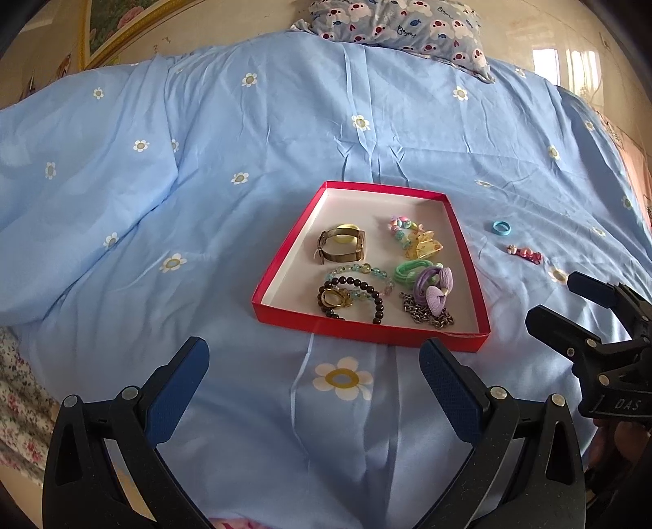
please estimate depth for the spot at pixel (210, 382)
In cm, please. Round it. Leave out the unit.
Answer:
20
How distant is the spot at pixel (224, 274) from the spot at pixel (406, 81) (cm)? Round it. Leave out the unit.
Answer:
64
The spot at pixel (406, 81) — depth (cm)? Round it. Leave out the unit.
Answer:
49
